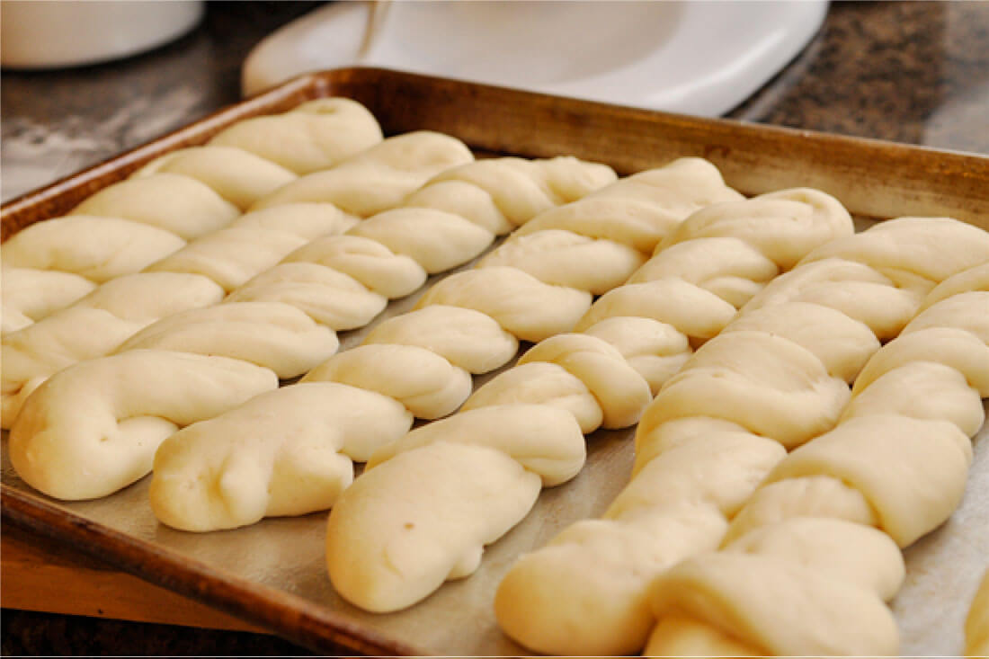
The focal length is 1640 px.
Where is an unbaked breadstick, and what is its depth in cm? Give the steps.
Pixel: (348, 271)
Edges: (22, 474), (605, 167)
Apparent size = sqrt((605 - 22)^2 + (474 - 167)^2) = 659 px
Actual size: about 22.7 cm
Distance from the camera = focal length * actual size / apparent size = 1640 * 22.7 / 659 = 56.5 cm
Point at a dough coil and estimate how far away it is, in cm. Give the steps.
Pixel: (560, 400)
Edges: (338, 590), (805, 190)
Apparent size = sqrt((805 - 338)^2 + (590 - 190)^2) = 615 px
Actual size: about 18.4 cm
Distance from the camera = focal length * actual size / apparent size = 1640 * 18.4 / 615 = 49.1 cm
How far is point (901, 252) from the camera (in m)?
0.531
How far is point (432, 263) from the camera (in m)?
0.593
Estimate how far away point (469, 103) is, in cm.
68.9
